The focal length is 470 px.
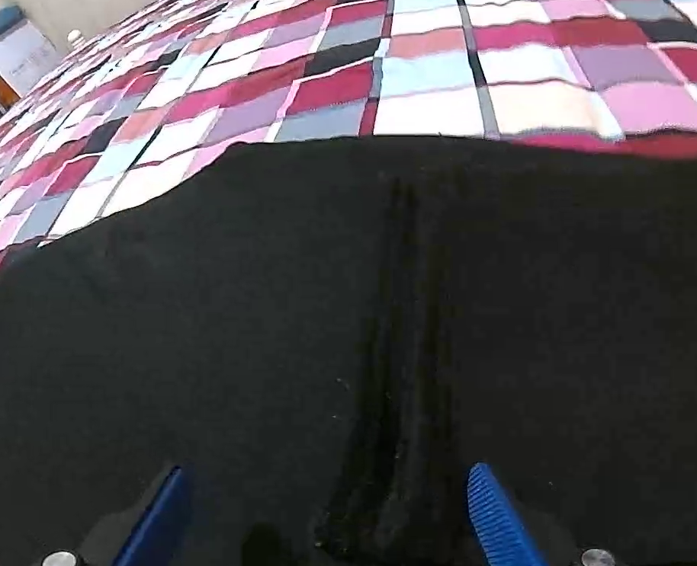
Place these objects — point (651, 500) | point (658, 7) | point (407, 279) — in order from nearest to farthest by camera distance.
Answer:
point (651, 500) < point (407, 279) < point (658, 7)

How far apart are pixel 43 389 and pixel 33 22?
2.202 m

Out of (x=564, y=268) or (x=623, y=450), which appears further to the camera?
(x=564, y=268)

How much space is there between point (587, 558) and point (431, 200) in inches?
5.67

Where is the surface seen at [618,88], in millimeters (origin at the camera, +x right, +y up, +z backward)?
(161, 122, -232)

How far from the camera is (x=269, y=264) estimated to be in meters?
0.201

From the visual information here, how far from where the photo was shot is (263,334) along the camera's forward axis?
0.179m

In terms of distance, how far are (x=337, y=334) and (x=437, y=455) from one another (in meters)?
0.059

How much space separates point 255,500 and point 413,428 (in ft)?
0.188

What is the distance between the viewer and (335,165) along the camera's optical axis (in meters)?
0.214

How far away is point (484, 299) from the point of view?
0.155 metres

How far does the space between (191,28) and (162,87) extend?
0.796 feet

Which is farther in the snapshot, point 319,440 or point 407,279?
point 407,279

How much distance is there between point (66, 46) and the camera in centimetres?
161.5

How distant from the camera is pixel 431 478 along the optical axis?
0.410 feet

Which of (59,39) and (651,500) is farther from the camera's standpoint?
(59,39)

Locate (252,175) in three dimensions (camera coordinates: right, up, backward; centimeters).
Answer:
(-4.8, 5.5, -23.1)

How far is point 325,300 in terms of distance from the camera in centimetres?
18.0

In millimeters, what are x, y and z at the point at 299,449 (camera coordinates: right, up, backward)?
(-16, -54, -146)

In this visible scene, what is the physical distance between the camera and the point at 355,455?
0.138 meters

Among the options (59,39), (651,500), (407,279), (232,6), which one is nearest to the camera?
(651,500)

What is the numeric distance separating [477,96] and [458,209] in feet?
0.390

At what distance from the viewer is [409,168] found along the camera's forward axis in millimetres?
197
